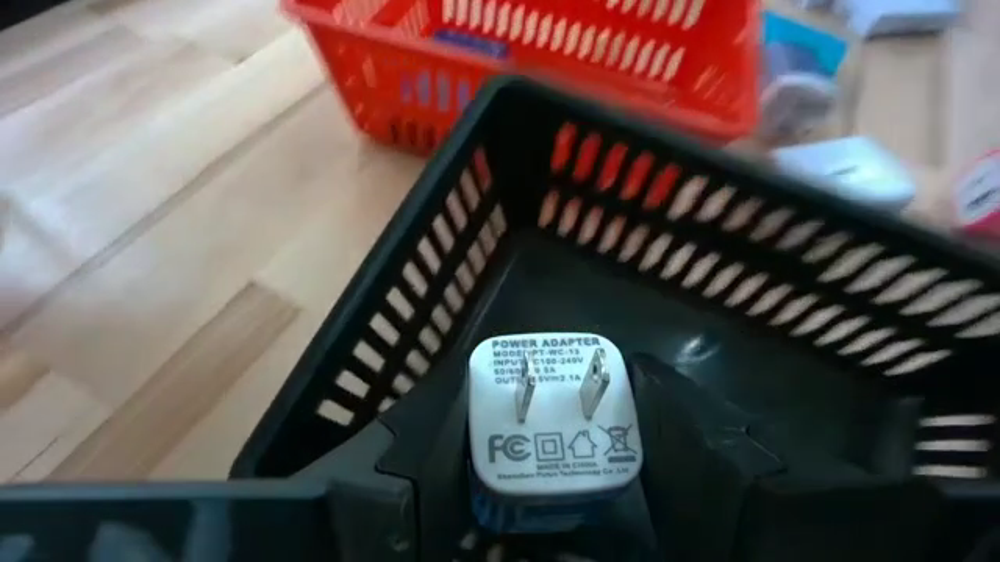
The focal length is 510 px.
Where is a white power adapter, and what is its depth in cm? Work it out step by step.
Location: (553, 422)
Endpoints: (551, 332), (558, 531)
Span in pixels = √((558 − 551)² + (531 − 332)²) = 199 px
Actual span ≈ 3.9 cm
Distance = focal length × actual span / span in pixels = 510 × 3.9 / 199 = 10.0 cm
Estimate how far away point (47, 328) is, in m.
0.151
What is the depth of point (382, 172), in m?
0.200
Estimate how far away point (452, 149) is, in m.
0.118
